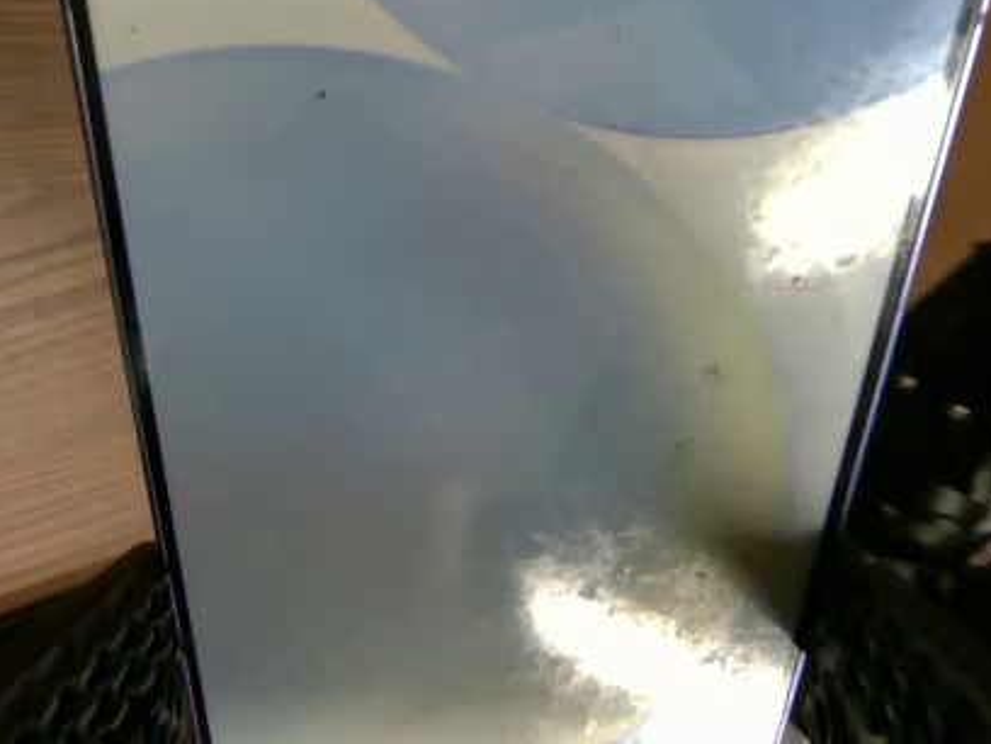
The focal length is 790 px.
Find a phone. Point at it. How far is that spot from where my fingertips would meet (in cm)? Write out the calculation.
Where the fingertips would meet: pixel (456, 587), depth ≈ 9.5 cm
Phone: pixel (518, 115), depth ≈ 7.1 cm
Ahead = object depth - fingertip depth = 7.1 - 9.5 = -2.4 cm
Right of the fingertips ≈ 0.6 cm
Down from the fingertips ≈ -5.1 cm
Distance = √(ahead² + right² + down²) = √((-2.4)² + 0.6² + (-5.1)²) = 5.7 cm
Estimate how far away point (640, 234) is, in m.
0.076
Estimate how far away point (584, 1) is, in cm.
6.8
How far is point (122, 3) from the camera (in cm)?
6.7
